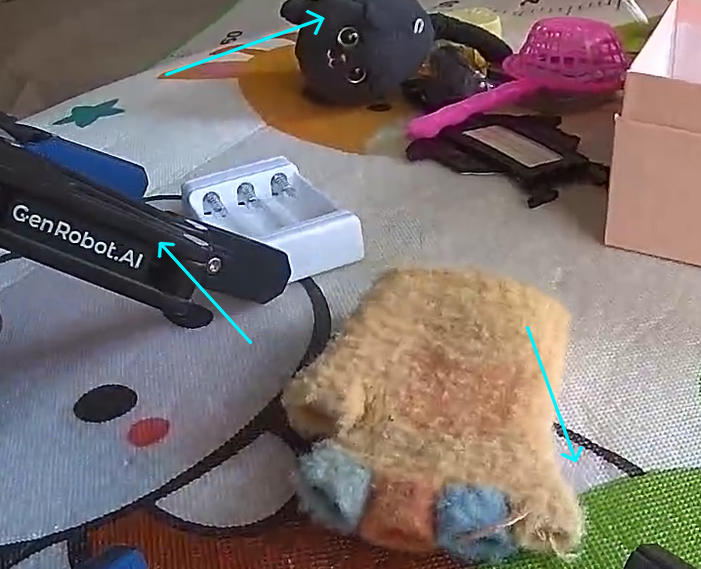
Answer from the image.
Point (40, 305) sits 258 mm from the camera.
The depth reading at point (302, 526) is 163 mm.
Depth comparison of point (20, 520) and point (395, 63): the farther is point (395, 63).
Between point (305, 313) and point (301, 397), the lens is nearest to point (301, 397).
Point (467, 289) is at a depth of 203 mm.
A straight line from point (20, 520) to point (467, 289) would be 137 mm long.
